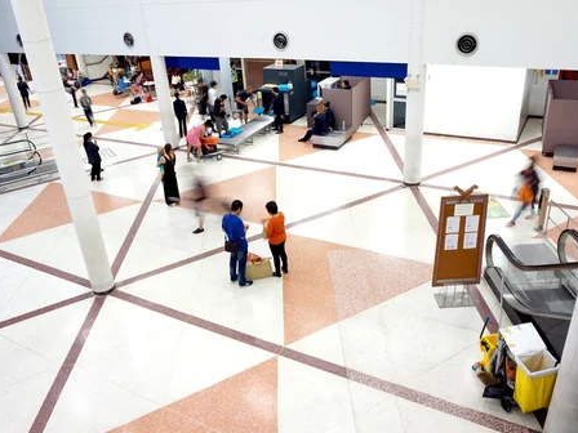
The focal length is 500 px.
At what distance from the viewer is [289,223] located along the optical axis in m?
9.70

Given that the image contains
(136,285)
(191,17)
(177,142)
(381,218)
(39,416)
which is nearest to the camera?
(39,416)

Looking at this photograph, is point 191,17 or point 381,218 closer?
point 381,218

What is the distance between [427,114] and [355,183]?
4275mm

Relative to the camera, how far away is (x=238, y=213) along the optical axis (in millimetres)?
7478

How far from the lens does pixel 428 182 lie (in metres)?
11.2

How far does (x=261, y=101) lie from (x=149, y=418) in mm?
12411

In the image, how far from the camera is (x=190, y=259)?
868 centimetres

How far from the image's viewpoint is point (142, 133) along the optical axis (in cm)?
1608

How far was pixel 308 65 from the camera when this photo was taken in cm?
1908

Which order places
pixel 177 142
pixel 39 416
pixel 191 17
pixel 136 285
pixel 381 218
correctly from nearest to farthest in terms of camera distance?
1. pixel 39 416
2. pixel 136 285
3. pixel 381 218
4. pixel 191 17
5. pixel 177 142

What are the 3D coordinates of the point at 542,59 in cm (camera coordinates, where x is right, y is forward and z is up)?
(425, 858, 263)

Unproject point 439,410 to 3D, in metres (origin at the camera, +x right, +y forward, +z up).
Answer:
(1.65, 5.58, -2.14)

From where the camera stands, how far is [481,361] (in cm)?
592

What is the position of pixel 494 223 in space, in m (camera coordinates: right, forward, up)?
(3.77, 9.35, -0.13)

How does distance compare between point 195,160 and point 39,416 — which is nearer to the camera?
point 39,416

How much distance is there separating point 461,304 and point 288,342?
254cm

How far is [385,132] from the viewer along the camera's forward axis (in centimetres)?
1482

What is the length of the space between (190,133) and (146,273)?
18.4 ft

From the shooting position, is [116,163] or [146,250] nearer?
[146,250]

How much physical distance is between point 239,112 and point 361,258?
928cm

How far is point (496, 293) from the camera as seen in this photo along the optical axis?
23.9 ft

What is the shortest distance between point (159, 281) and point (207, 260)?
91cm
